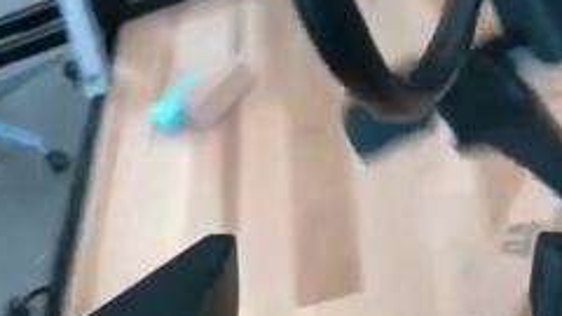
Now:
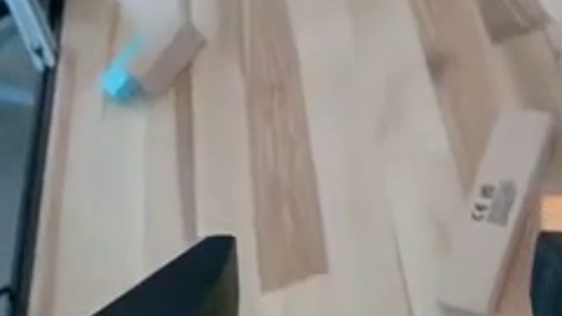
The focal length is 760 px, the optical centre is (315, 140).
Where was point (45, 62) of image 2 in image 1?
[98, 89]
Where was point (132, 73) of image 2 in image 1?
[183, 105]
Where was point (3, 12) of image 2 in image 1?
[58, 42]
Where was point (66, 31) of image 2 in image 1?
[119, 64]
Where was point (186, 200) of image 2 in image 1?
[228, 222]
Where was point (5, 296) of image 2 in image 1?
[44, 294]
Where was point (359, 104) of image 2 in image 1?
[398, 148]
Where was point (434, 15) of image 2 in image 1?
hidden
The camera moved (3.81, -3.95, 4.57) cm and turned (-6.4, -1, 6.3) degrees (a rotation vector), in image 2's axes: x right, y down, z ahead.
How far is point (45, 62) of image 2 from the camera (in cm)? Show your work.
In image 1: (98, 89)
Lens distortion: small
Without the rotation = (98, 89) rotated by (6.4, 1, -6.3) degrees = (101, 27)
Disparity in x = 101 - 45 = 56 px
Pixels from centre = 101 - 315 = -214 px
Depth = (focal length * move right - pixels from centre * move ahead) / disparity = (760 * 3.81 - (-214) * 4.57) / 56 = (2895.6 - (-977.98)) / 56 = 3873.58 / 56 = 69.2 cm
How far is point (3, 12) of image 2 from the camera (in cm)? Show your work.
In image 1: (58, 42)
Lens distortion: small
Without the rotation = (58, 42) rotated by (6.4, 1, -6.3) degrees = (54, -16)
Disparity in x = 54 - 3 = 51 px
Pixels from centre = 54 - 315 = -261 px
Depth = (focal length * move right - pixels from centre * move ahead) / disparity = (760 * 3.81 - (-261) * 4.57) / 51 = (2895.6 - (-1192.77)) / 51 = 4088.37 / 51 = 80.2 cm
